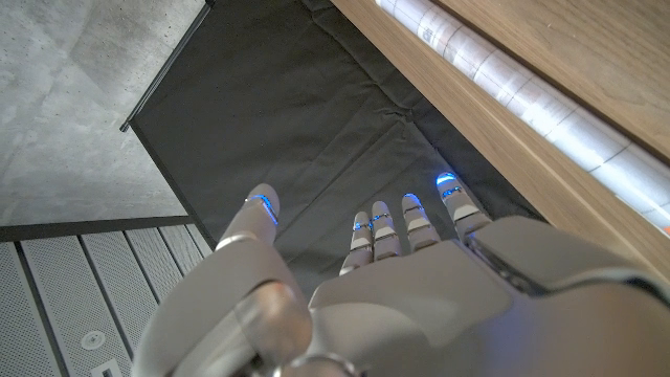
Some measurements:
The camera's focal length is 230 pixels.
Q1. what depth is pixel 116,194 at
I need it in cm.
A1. approx. 125.4 centimeters

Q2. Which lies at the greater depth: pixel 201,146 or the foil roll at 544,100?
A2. pixel 201,146

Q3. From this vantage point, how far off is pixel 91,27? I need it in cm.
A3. approx. 75.3 centimeters

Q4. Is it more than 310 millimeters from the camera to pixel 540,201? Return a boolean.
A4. true

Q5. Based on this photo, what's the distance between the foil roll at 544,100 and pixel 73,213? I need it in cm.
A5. approx. 181.4 centimeters

